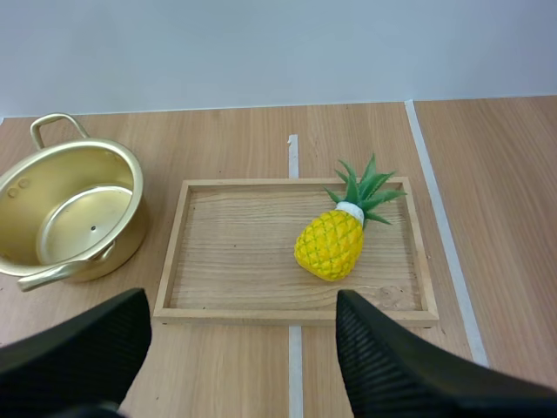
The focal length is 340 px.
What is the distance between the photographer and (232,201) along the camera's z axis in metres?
0.396

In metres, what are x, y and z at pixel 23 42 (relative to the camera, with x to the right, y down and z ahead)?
(-0.313, -0.206, 0.409)

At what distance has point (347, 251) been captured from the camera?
30.0cm

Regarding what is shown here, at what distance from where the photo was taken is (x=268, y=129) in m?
0.466

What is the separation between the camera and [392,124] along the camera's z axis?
17.85 inches

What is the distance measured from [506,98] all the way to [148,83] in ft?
1.617

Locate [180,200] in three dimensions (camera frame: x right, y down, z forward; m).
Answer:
(-0.114, -0.012, 0.385)

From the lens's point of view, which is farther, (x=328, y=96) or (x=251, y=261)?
(x=328, y=96)

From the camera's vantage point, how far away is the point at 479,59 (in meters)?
0.420

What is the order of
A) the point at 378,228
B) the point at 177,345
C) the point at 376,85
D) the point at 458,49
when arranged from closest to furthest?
the point at 177,345 < the point at 378,228 < the point at 458,49 < the point at 376,85

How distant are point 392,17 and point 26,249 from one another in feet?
1.558

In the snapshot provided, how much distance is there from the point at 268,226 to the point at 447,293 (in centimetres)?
19.4

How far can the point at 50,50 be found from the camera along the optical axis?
1.367 ft

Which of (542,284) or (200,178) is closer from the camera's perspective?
(542,284)

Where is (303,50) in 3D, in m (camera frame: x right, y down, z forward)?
(0.027, -0.198, 0.412)

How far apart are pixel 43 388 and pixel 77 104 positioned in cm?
53.0

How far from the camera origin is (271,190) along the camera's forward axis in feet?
1.298

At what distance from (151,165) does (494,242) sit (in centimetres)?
41.8

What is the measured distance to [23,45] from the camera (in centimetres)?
41.3

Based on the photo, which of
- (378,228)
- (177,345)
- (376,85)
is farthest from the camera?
(376,85)

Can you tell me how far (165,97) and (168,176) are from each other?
0.127m

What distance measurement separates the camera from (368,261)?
0.346m

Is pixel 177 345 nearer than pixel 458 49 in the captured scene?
Yes
